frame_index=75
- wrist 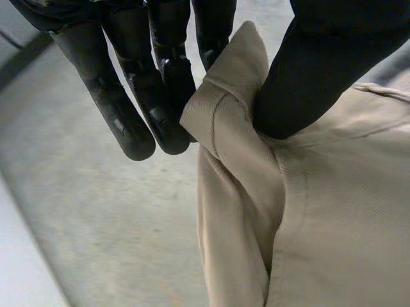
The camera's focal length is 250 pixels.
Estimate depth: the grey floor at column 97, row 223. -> 738 mm.
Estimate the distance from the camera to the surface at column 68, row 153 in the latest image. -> 886 mm.
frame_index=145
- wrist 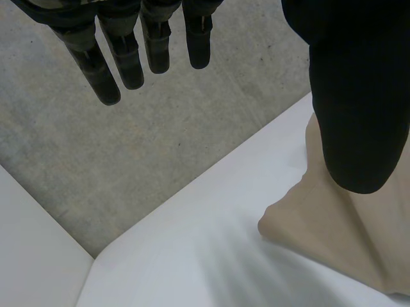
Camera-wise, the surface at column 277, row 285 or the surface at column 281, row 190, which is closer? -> The surface at column 277, row 285.
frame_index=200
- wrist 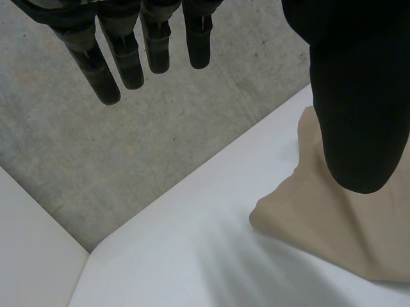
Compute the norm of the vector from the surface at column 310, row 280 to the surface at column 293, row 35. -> 655 mm.
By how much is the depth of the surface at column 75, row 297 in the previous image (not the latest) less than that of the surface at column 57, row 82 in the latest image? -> 91 mm.
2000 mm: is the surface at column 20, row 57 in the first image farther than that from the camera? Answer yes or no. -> No.
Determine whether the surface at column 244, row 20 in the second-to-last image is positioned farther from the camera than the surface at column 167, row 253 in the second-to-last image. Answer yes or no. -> Yes.
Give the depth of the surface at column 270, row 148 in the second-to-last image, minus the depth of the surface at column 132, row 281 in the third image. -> 145 mm.
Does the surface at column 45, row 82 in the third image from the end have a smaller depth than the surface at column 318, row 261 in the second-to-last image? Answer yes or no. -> No.
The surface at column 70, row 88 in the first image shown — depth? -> 1029 mm.
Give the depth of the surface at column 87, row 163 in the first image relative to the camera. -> 843 mm.
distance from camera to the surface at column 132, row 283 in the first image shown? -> 640 mm.
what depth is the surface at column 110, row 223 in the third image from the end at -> 725 mm.
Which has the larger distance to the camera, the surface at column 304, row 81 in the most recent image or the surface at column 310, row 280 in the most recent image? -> The surface at column 304, row 81 in the most recent image.
